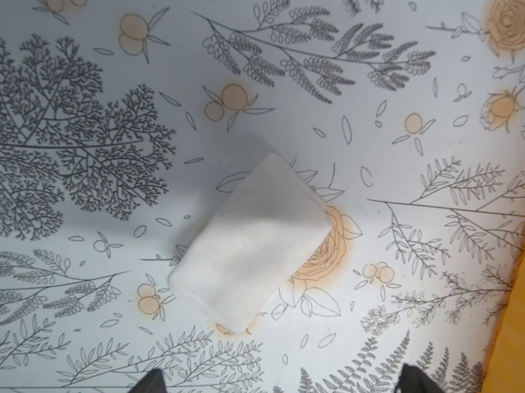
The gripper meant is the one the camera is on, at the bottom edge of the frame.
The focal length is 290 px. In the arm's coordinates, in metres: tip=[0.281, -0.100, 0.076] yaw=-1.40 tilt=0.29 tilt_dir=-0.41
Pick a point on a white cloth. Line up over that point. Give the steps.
White cloth: at (252, 248)
Where the gripper would land: (262, 295)
Error right in the image ≈ -0.004 m
Error up in the image ≈ 0.024 m
Image right, in the arm's axes = (cos(yaw), sin(yaw)) = (cos(-1.40), sin(-1.40)) = (0.170, -0.985)
Image up, in the arm's axes = (-sin(yaw), cos(yaw)) = (0.985, 0.170)
Move = error right × image right + error up × image up = -0.004 × (0.170, -0.985) + 0.024 × (0.985, 0.170) = (0.023, 0.008) m
New position = tip + move = (0.281, -0.100) + (0.023, 0.008) = (0.304, -0.092) m
Length of the move = √(0.023² + 0.008²) = 0.024 m
Lined up to begin with (within 0.02 m)? 0.024 ≥ 0.02, so no
